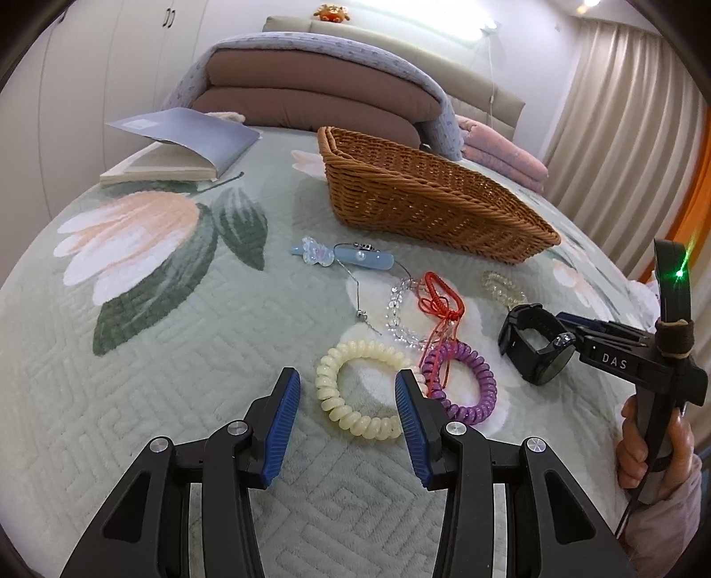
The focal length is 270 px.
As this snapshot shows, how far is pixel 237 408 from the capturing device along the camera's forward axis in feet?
0.352

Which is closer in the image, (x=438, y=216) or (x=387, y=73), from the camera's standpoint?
(x=438, y=216)

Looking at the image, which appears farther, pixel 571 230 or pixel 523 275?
pixel 571 230

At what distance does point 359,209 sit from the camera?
0.222 metres

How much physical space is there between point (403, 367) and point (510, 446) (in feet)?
0.249

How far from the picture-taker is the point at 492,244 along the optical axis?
0.260m

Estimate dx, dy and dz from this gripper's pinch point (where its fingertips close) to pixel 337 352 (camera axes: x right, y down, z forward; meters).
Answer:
(-0.006, -0.011, 0.003)

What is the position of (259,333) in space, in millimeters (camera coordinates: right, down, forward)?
(-48, 15, 139)

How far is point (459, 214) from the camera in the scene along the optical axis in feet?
0.729

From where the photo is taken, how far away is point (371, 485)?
3.84 inches

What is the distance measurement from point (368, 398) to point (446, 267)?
156mm

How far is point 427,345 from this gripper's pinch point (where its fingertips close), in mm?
57

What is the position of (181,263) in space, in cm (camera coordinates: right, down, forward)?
(-11.4, -2.8, 15.9)

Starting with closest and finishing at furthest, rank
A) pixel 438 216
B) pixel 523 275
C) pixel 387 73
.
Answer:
pixel 438 216, pixel 523 275, pixel 387 73

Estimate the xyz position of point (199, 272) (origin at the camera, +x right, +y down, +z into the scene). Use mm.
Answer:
(-97, -21, 158)

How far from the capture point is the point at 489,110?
1.408 metres

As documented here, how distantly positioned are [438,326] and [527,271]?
214 mm

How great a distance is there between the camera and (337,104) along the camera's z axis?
54.9cm

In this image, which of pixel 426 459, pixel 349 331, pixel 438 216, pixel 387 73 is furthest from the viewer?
pixel 387 73

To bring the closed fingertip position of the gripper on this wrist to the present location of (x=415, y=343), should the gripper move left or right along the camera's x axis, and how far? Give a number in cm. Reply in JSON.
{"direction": "right", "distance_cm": 3.9}

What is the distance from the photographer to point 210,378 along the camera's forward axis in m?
0.113

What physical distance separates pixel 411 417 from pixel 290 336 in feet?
0.261

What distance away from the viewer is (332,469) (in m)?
0.099

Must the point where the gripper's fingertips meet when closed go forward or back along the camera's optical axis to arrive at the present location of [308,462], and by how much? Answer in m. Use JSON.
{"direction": "back", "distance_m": 0.031}

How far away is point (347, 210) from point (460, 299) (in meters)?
0.120

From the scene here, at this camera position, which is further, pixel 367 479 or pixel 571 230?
pixel 571 230

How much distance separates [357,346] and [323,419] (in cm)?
4.2
